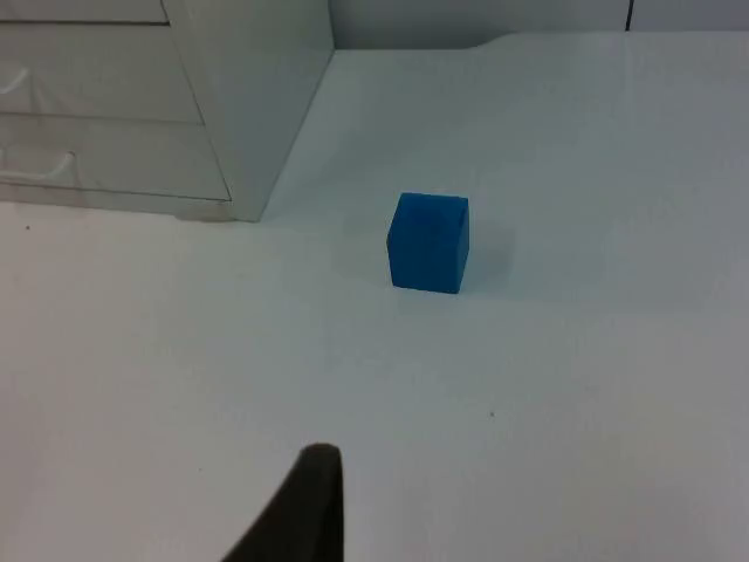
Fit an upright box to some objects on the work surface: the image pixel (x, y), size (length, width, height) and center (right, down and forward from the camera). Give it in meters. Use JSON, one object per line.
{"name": "blue cube", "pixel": [428, 234], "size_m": [0.052, 0.046, 0.055], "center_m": [0.041, -0.024, 0.512]}

